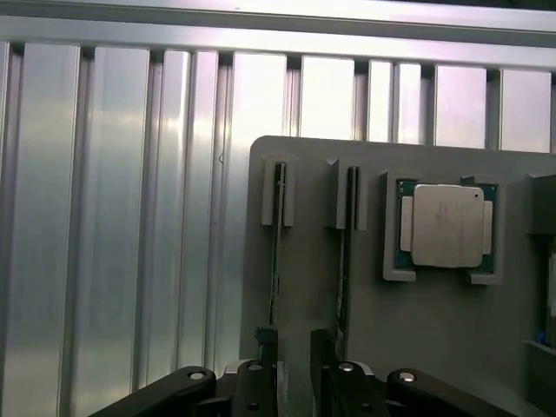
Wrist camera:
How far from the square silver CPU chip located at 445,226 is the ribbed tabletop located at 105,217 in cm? 18.5 centimetres.
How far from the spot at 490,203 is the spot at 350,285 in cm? 8.6 centimetres.
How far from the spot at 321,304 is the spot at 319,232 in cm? 4.0 centimetres.
